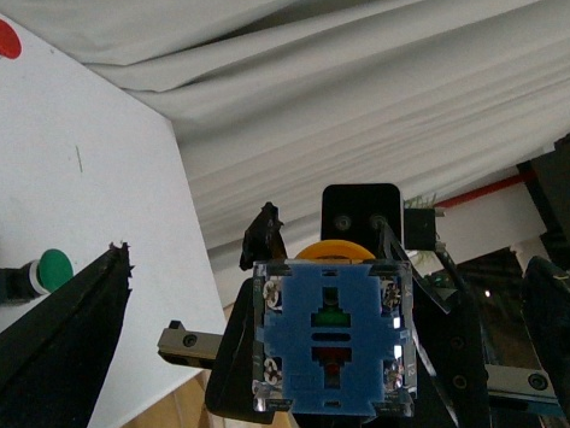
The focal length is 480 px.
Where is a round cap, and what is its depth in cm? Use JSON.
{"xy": [56, 270], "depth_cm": 38.7}
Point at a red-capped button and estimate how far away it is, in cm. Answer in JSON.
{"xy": [3, 37], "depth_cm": 42.3}
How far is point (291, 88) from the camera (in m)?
0.949
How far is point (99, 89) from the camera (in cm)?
75.5
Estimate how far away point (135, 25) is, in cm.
63.6
